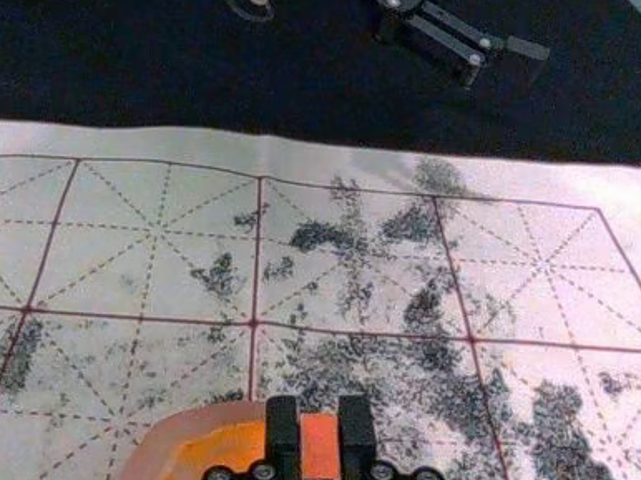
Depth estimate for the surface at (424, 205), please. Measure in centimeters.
36.6 cm.
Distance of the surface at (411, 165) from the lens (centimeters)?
39.1 cm.
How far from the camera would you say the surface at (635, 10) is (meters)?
0.614 m.
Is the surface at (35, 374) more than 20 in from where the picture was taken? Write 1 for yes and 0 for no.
0
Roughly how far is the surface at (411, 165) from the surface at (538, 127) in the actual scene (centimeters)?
11.0 cm.
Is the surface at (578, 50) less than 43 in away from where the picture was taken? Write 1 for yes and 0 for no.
1
